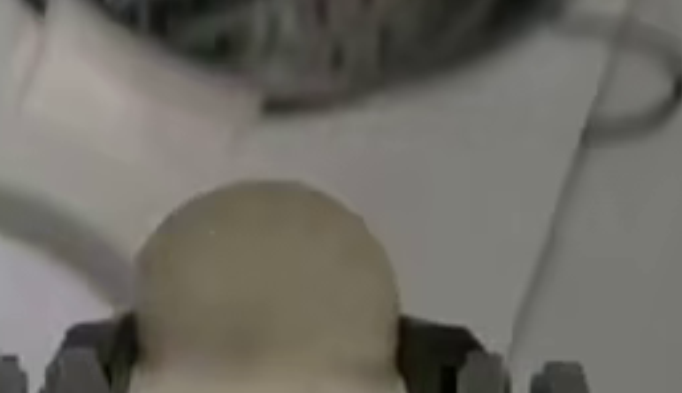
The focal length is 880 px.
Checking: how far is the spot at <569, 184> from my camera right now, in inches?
24.0 in.
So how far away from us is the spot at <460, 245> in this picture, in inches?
22.8 in.
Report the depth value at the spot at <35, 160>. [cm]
47.6 cm.
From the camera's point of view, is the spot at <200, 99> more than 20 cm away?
Yes.
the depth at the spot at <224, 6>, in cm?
36.9 cm.
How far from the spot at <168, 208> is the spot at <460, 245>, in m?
0.192 m.
